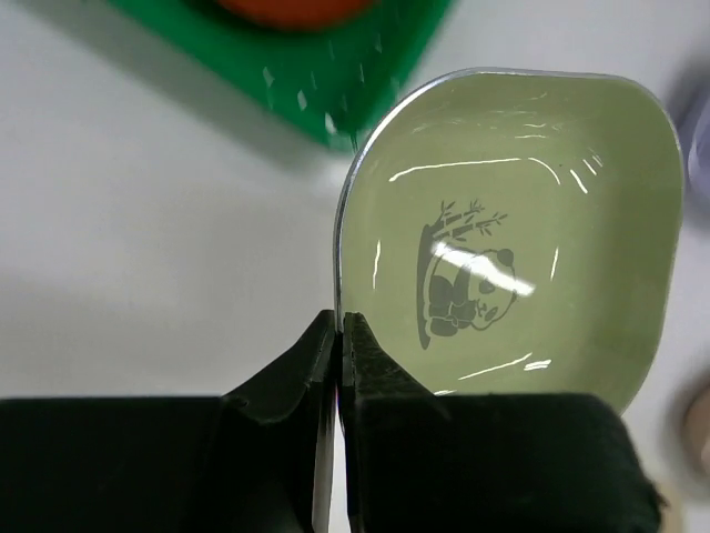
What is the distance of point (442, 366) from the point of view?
0.174 meters

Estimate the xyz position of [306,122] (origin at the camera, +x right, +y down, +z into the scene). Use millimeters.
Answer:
(-29, -84, 244)

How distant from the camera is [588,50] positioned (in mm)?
350

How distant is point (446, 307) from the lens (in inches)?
6.58

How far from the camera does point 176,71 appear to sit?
0.278 m

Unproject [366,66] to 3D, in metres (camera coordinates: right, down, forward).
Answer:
(0.006, -0.145, 0.303)

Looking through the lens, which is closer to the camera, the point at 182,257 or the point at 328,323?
the point at 328,323

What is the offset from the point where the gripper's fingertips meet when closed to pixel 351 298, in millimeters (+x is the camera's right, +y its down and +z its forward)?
(3, -7, 11)

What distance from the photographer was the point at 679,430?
420 millimetres

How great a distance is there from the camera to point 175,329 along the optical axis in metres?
0.295

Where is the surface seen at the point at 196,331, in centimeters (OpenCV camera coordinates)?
(-11.1, 4.0, 29.9)

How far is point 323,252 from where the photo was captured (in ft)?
1.030

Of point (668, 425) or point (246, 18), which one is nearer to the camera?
point (246, 18)

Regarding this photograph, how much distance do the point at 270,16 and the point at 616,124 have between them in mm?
219

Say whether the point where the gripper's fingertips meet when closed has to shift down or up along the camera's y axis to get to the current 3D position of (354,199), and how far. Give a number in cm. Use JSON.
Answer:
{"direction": "up", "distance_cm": 4.2}

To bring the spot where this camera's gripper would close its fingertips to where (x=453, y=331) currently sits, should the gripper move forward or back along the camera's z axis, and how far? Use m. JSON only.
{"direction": "forward", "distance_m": 0.021}

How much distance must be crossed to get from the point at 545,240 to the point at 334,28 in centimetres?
21.9

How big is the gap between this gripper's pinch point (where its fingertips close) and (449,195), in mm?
59

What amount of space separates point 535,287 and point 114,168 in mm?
259

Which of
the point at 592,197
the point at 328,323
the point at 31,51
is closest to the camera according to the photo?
the point at 328,323

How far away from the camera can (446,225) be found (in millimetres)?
159

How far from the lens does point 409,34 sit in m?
0.267

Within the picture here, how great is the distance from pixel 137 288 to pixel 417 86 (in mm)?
244

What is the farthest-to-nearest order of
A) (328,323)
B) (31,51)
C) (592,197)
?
(31,51)
(592,197)
(328,323)

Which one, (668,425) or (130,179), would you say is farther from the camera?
(668,425)

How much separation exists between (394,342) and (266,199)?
6.78 inches

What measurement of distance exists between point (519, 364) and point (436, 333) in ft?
0.141
